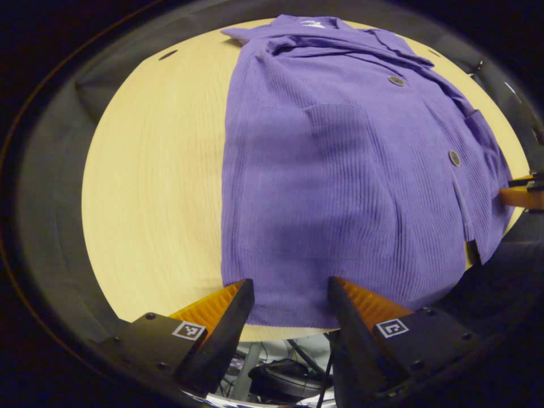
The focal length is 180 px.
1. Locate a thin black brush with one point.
not in frame
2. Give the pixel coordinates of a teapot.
no teapot in this image
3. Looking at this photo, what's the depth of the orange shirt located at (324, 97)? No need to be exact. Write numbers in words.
not in view
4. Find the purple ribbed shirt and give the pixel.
(336, 169)
